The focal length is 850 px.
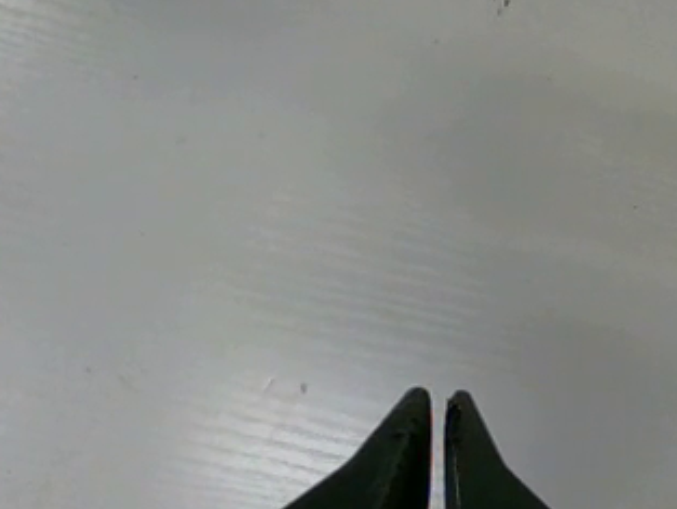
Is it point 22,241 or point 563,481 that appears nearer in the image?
point 22,241

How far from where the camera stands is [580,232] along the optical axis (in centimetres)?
27.1

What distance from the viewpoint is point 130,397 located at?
0.261m

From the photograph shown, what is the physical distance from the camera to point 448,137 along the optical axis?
258 mm

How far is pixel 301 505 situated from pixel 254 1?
6.98 inches

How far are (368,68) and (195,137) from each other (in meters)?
0.053

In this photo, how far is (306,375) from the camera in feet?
0.879

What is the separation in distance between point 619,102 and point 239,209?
0.123 m

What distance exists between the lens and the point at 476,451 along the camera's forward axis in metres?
0.111

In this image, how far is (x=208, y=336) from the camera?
26.1 centimetres

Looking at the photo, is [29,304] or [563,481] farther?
[563,481]

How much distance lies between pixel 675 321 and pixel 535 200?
71 mm

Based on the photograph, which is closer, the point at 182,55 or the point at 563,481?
the point at 182,55

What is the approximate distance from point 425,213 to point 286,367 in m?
0.064

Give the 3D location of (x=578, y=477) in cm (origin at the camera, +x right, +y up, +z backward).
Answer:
(8.5, -8.0, -29.1)

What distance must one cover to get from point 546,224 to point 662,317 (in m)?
0.057

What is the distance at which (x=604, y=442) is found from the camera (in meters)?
0.289

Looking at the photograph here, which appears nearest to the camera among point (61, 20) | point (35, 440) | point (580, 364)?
point (61, 20)

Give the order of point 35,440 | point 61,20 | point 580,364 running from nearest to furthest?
point 61,20, point 35,440, point 580,364

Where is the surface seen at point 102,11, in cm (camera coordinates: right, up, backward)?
(-6.1, 6.3, -23.8)

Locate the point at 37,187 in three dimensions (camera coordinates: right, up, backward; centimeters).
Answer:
(-8.0, 1.8, -24.5)

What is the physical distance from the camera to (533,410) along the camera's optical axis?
28.2 cm

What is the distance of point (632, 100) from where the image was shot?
264 mm
